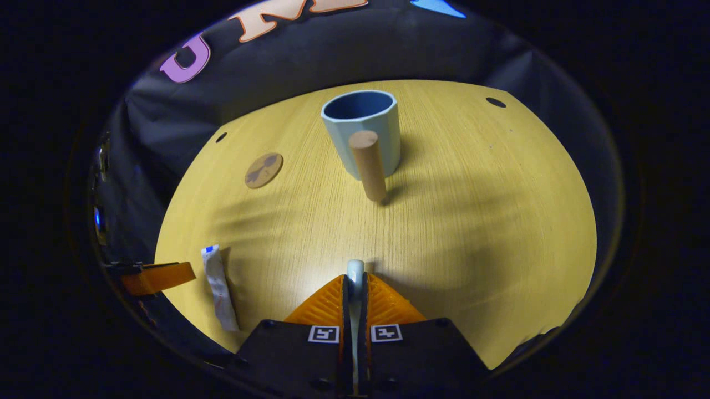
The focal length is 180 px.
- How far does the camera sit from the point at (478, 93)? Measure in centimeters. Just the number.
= 28.6
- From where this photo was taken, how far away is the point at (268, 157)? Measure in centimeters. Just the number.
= 30.5
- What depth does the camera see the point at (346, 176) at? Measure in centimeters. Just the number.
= 23.7
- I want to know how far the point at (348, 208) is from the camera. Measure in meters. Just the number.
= 0.211
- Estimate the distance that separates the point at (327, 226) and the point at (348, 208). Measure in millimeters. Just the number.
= 36
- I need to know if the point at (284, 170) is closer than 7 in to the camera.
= No
